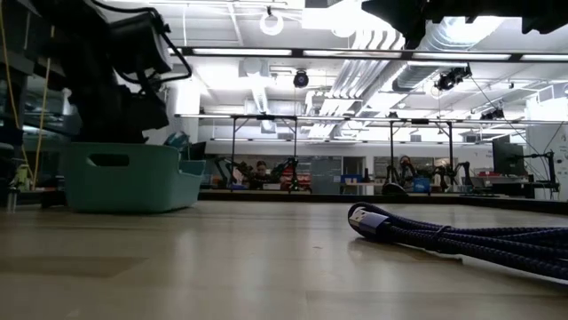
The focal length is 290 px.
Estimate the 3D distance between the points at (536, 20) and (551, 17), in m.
0.047
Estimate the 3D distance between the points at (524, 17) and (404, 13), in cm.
14.4
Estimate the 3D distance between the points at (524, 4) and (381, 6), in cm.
16.6
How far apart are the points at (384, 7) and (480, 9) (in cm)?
11.7
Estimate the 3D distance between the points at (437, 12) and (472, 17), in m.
0.046
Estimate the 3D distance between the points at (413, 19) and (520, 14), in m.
0.124
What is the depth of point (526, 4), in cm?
34.8
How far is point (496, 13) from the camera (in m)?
0.366
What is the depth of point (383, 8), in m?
0.408
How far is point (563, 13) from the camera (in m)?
0.357
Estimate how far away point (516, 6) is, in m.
0.351
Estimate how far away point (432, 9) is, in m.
0.391
